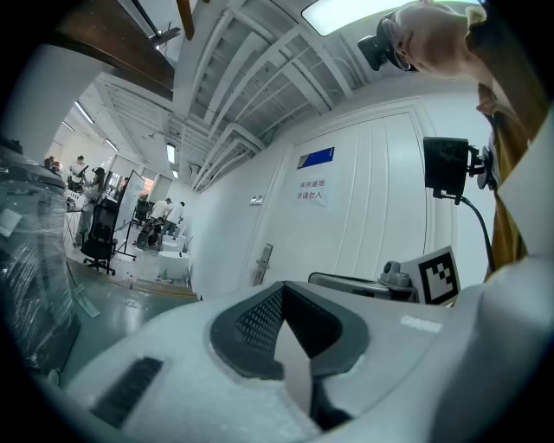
Along the viewing direction, how far away is the lock plate? Use a full sentence. -> The lock plate is at a depth of 0.89 metres.
Check which of the spot at pixel (321,154) and the spot at pixel (207,212) is farther from the camera. Use a full sentence. -> Looking at the spot at pixel (321,154) and the spot at pixel (207,212), the one further back is the spot at pixel (207,212).
